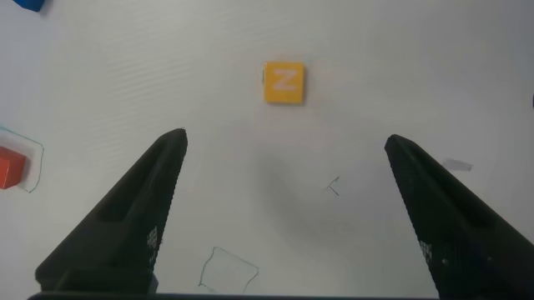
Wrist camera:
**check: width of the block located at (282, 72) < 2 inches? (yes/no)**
yes

